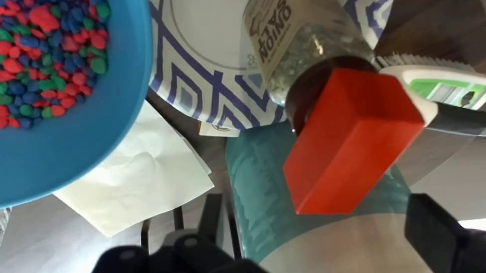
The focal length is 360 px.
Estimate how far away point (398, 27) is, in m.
0.261
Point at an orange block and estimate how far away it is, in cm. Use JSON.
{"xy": [364, 124], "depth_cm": 12.4}
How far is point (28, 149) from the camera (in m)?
0.188
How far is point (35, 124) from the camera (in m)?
0.192
